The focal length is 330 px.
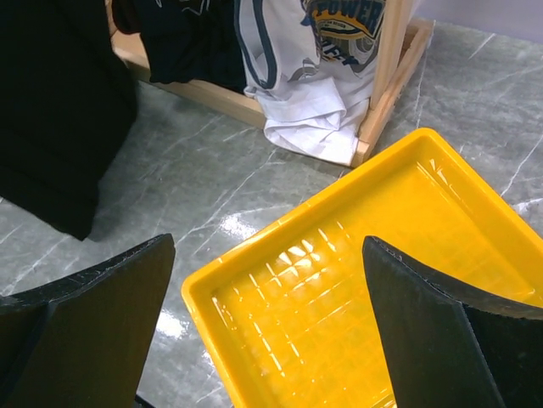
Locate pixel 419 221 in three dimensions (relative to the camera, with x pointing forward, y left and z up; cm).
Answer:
(43.8, -18.7, -2.5)

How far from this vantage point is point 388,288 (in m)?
0.12

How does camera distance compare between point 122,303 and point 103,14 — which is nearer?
point 122,303

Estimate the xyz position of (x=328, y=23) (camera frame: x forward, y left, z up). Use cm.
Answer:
(48.5, -7.5, 26.2)

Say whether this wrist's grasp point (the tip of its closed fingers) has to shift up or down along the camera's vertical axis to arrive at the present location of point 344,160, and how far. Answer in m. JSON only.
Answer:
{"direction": "up", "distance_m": 0.073}

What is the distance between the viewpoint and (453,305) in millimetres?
73

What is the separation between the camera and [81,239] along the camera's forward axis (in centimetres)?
50.1

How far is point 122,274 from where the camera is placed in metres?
0.10

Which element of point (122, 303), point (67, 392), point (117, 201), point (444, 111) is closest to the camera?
point (67, 392)

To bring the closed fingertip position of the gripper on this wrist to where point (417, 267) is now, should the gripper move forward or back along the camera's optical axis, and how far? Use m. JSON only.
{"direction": "back", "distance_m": 0.045}

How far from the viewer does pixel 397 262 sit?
10.8cm

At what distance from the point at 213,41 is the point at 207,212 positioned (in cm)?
26.1

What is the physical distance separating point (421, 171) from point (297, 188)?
0.568 feet

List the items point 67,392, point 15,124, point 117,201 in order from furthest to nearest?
point 117,201, point 15,124, point 67,392

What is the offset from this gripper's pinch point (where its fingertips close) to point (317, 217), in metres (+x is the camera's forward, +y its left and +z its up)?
(0.287, -0.057, -0.001)

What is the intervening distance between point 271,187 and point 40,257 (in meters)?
0.38

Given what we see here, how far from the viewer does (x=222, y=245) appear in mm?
473

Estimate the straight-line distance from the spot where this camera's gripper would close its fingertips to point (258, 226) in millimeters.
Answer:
326

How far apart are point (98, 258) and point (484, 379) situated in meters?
0.54

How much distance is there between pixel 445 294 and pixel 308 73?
40.0 centimetres

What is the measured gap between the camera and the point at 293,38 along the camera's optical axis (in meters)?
0.37

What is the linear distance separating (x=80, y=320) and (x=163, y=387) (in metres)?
0.41

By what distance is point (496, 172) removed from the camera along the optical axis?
0.45 m

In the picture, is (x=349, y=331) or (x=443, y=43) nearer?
(x=349, y=331)

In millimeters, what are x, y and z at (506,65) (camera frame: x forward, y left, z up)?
(498, -346, 207)

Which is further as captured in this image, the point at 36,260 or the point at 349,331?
the point at 36,260

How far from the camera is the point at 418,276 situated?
95mm
